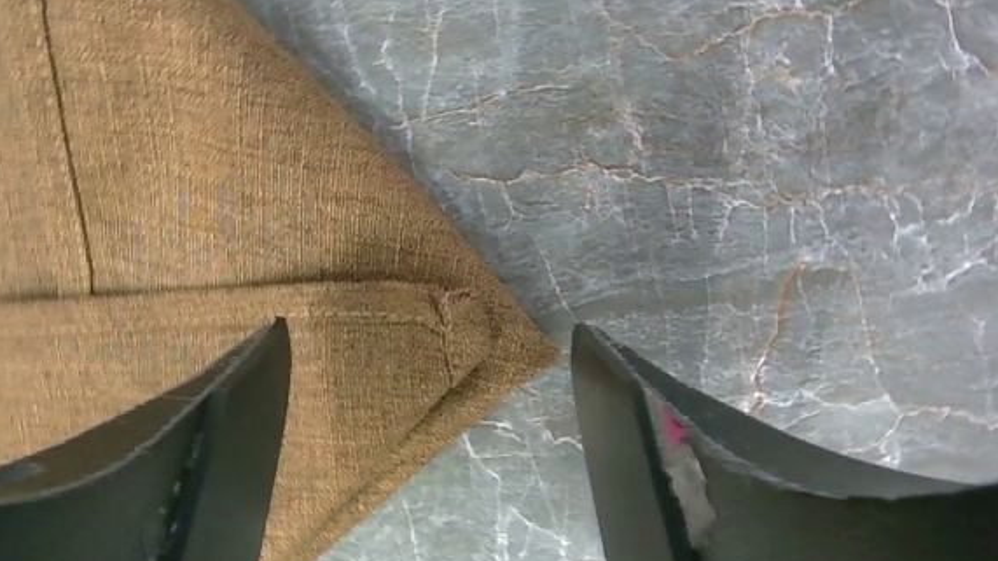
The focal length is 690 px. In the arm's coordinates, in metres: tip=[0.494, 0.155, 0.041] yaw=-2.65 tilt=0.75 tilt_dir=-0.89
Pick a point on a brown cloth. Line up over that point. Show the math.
Brown cloth: pixel (124, 186)
Going straight down, the gripper lands at: (437, 333)
Gap right in the picture ≈ -0.079 m
Gap up in the picture ≈ 0.034 m
Picture right, in the arm's axes = (cos(yaw), sin(yaw)) = (cos(-2.65), sin(-2.65)) = (-0.882, -0.472)
Picture up, in the arm's axes = (-sin(yaw), cos(yaw)) = (0.472, -0.882)
Move = gap right × picture right + gap up × picture up = -0.079 × (-0.882, -0.472) + 0.034 × (0.472, -0.882) = (0.086, 0.007) m
New position = tip + move = (0.494, 0.155) + (0.086, 0.007) = (0.580, 0.162) m
Distance to move = √(0.086² + 0.007²) = 0.086 m
Lined up before moving (within 0.02 m)? 0.086 ≥ 0.02, so no
